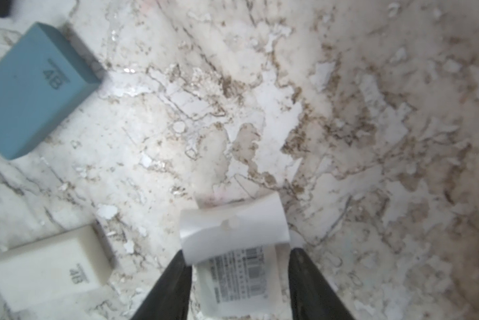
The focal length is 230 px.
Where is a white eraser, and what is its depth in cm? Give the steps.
Position in the image: (60, 266)
Endpoints: (40, 241), (58, 297)
Apparent span = sqrt((58 - 40)^2 + (297 - 241)^2) = 59 px
Physical span ≈ 2.4 cm
Distance from the camera = focal length * physical span / apparent span = 230 * 2.4 / 59 = 9.4 cm
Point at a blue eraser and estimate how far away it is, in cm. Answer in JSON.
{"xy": [42, 80], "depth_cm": 7.8}
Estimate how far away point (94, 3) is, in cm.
8.2
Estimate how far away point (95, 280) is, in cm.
9.6
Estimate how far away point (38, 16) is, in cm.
8.3
